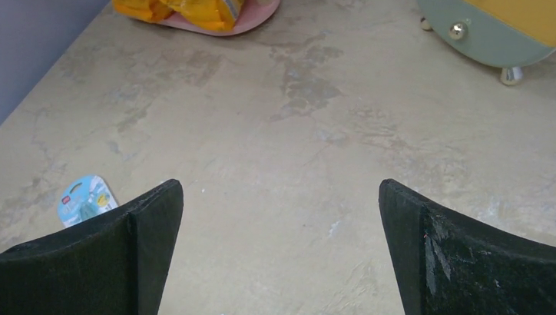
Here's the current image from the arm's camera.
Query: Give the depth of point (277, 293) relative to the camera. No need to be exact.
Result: Maybe 0.38 m.
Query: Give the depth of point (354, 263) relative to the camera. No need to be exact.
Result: Maybe 0.38 m.
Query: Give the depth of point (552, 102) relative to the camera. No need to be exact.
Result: Maybe 0.41 m.
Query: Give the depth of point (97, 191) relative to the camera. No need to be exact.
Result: Maybe 0.51 m.
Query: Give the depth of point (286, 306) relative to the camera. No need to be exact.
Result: Maybe 0.37 m.
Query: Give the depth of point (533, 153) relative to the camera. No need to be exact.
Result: Maybe 0.39 m.
